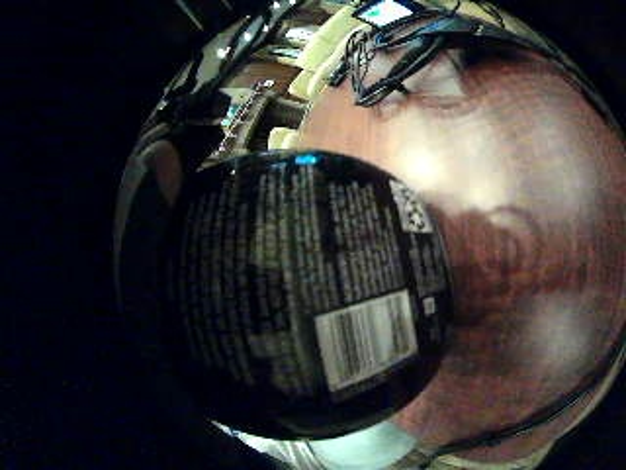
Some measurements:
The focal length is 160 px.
(1) What's the depth of the spot at pixel (454, 183) in this frame? A rough figure will do.
Solution: Roughly 3 inches.
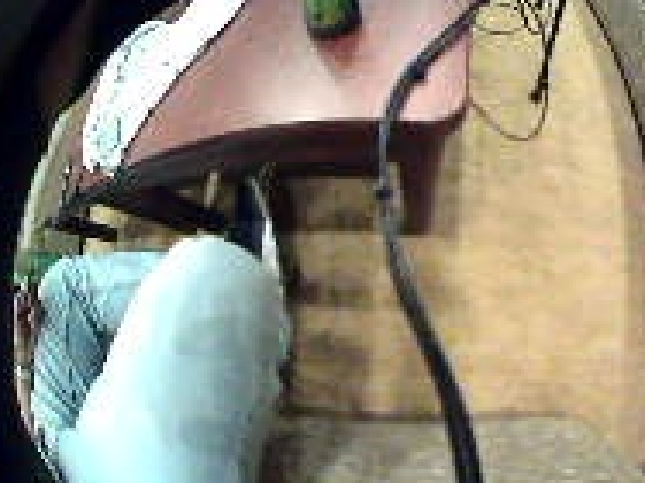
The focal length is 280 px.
(2) What's the depth of the spot at pixel (305, 205) in this frame? A rough figure will do.
Solution: Roughly 28 inches.
